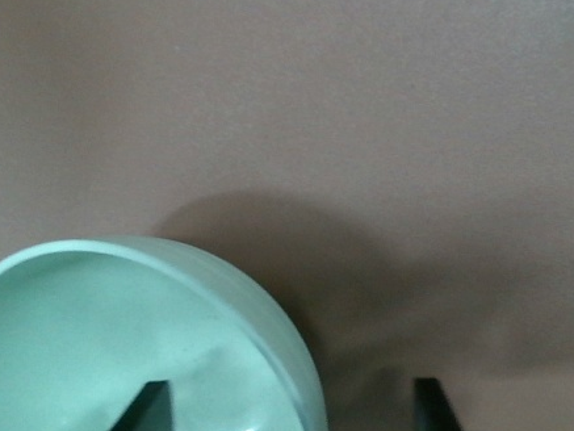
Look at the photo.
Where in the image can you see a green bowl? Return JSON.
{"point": [103, 365]}
